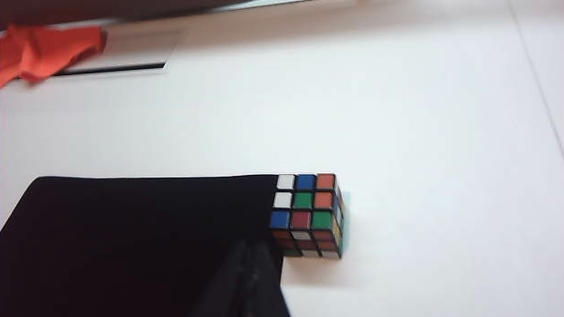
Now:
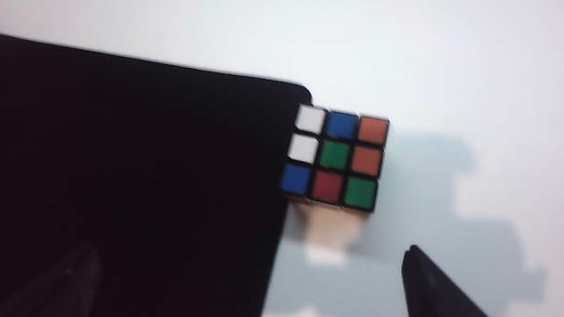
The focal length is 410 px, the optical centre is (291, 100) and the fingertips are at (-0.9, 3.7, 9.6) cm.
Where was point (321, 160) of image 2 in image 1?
[295, 204]
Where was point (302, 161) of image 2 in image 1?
[283, 207]
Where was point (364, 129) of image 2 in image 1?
[319, 181]
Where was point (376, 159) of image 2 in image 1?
[329, 198]
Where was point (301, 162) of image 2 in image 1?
[282, 208]
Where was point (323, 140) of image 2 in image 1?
[295, 193]
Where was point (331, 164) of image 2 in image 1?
[301, 205]
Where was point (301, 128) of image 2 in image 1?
[280, 187]
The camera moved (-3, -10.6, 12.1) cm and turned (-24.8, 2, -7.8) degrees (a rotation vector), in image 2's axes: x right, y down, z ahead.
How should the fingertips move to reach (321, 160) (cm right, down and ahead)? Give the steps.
In image 1: (295, 204)
Lens distortion: small
Without the rotation = (295, 204) rotated by (24.8, -2, 7.8) degrees = (279, 23)
Disparity in y = 23 − 160 = -137 px
Pixels from centre = 23 − 100 = -77 px
Depth = (focal length × move down − pixels from centre × move ahead) / disparity = (410 × (-10.6) − (-77) × 12.1) / (-137) = (-4346 − (-931.7)) / (-137) = -3414.3 / (-137) = 24.9 cm
Right of the camera = (x − centre x) × depth / focal length = (321 − 291) × 24.9 / 410 = 1.8 cm
Down from the camera = (y − centre y) × depth / focal length = (160 − 100) × 24.9 / 410 = 3.6 cm
From the fingertips = (right, down, depth) − fingertips = (1.8, 3.6, 24.9) − (-0.9, 3.7, 9.6) = (2.7, -0.1, 15.3) cm
Would closing now pinch that exact spot? no
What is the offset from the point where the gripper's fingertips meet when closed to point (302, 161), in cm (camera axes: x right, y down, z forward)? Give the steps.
In image 1: (283, 207)
Lens distortion: small
Without the rotation = (283, 207) rotated by (24.8, -2, 7.8) degrees = (267, 24)
Disparity in y = 24 − 161 = -137 px
Pixels from centre = 24 − 100 = -76 px
Depth = (focal length × move down − pixels from centre × move ahead) / disparity = (410 × (-10.6) − (-76) × 12.1) / (-137) = (-4346 − (-919.6)) / (-137) = -3426.4 / (-137) = 25.0 cm
Right of the camera = (x − centre x) × depth / focal length = (302 − 291) × 25.0 / 410 = 0.7 cm
Down from the camera = (y − centre y) × depth / focal length = (161 − 100) × 25.0 / 410 = 3.7 cm
From the fingertips = (right, down, depth) − fingertips = (0.7, 3.7, 25.0) − (-0.9, 3.7, 9.6) = (1.6, 0.0, 15.4) cm
Would closing now pinch that exact spot? no
